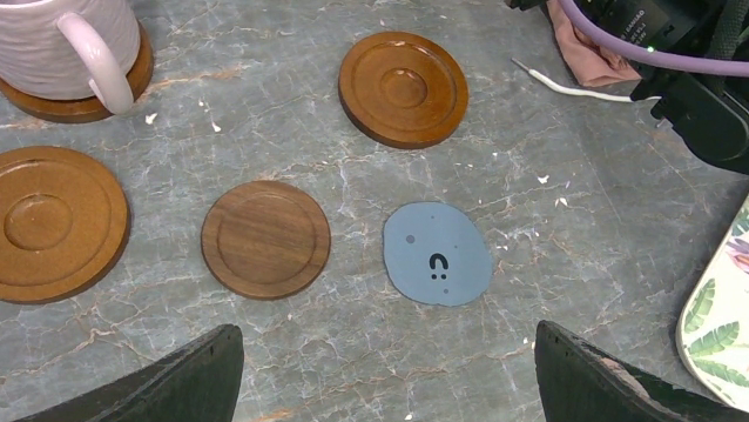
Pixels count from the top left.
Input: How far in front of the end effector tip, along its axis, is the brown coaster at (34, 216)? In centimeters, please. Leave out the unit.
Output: 16.0
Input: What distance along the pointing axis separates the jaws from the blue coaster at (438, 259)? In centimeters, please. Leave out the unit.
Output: 17.1
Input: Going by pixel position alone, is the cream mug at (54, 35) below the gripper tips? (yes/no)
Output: No.
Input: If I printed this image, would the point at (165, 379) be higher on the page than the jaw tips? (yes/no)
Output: No.
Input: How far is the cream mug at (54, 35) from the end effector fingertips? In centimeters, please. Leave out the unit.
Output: 29.7
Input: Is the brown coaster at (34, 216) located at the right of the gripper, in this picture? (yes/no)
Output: No.
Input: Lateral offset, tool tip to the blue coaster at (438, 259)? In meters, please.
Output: right 0.038
